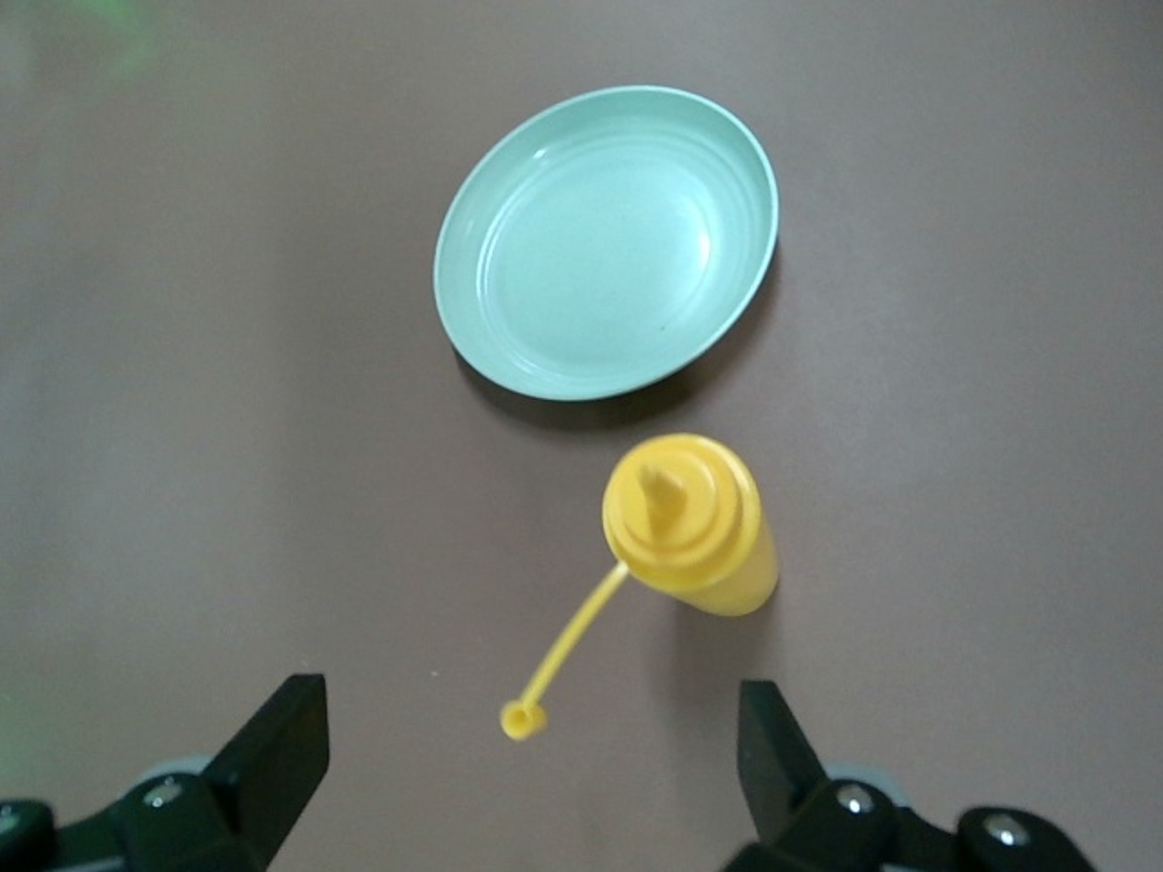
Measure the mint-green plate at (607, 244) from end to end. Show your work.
Physical span ≈ 19.8 cm
Edge pixels: (443, 324), (768, 161)
Span in the image = √((768 − 443)² + (324 − 161)²) = 364 px
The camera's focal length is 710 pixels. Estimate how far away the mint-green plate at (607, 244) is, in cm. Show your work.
Distance from the camera = focal length × physical span / span in the image = 710 × 19.8 / 364 = 38.6 cm
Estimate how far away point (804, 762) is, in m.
0.116
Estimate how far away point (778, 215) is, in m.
0.384
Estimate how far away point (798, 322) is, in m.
0.361
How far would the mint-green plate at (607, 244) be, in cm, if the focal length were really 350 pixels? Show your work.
Distance from the camera = focal length × physical span / span in the image = 350 × 19.8 / 364 = 19.0 cm
